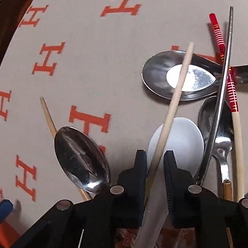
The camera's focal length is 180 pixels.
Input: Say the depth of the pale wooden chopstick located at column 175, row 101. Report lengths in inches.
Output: Close to 4.6 in.
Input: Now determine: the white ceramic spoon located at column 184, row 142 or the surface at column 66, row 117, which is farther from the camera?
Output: The surface at column 66, row 117, it's more distant.
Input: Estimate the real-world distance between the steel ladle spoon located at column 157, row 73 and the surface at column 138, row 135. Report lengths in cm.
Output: Just about 4.9 cm.
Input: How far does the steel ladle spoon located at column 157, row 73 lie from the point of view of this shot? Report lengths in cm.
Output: 12.1 cm from the camera.
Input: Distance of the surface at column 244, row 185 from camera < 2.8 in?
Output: No.
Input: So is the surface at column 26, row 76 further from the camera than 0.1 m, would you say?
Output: Yes.
